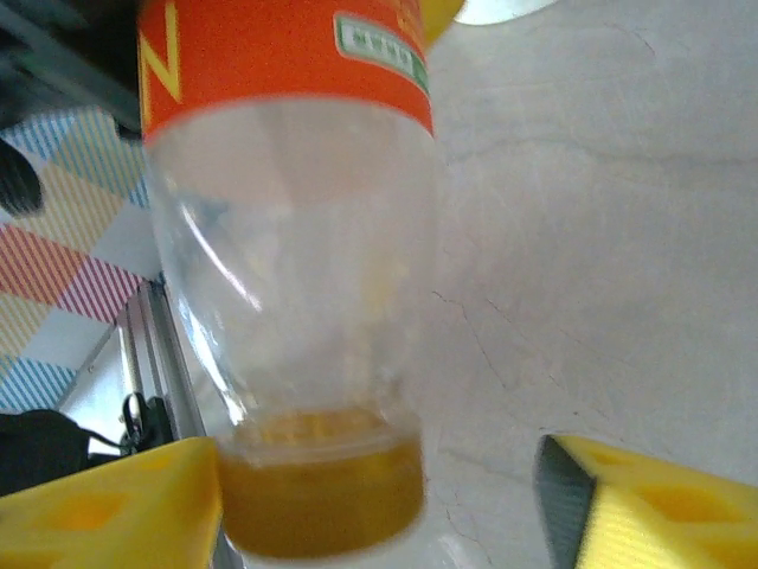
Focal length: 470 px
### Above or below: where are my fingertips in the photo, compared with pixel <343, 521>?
above

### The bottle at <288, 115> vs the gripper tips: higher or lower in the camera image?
higher

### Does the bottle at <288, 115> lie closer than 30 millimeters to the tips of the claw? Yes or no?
no

